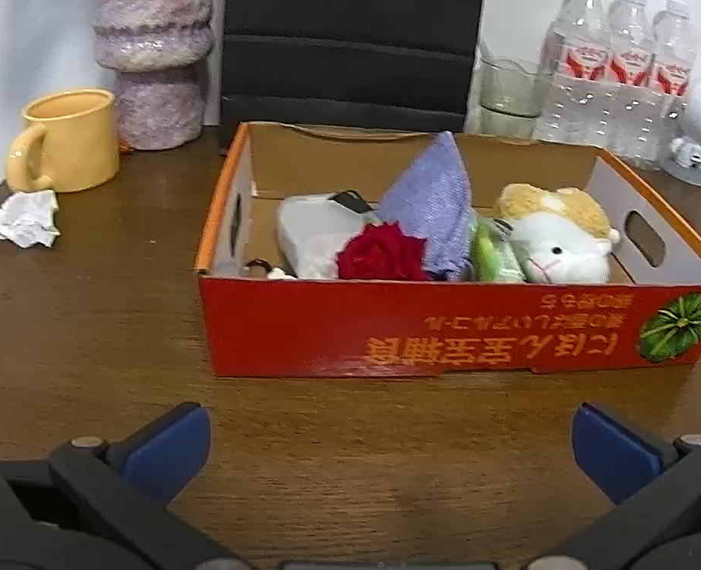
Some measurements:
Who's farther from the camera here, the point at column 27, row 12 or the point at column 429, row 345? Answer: point at column 27, row 12
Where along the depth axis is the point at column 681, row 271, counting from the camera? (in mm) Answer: 367
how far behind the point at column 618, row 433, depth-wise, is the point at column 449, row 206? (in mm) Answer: 256
